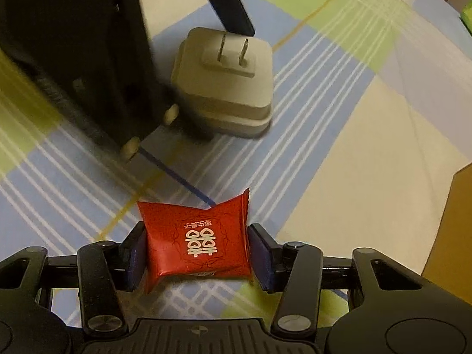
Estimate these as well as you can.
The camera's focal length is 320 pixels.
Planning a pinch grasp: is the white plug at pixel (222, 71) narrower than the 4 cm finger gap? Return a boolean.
false
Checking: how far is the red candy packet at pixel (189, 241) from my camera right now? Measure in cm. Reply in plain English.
The estimated depth of the red candy packet at pixel (189, 241) from the camera is 12.9 cm.
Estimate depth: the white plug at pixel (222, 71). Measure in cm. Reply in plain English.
The distance between the lens and the white plug at pixel (222, 71) is 17.9 cm.
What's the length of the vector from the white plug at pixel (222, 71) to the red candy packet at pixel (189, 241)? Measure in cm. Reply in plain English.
The white plug at pixel (222, 71) and the red candy packet at pixel (189, 241) are 9.7 cm apart.
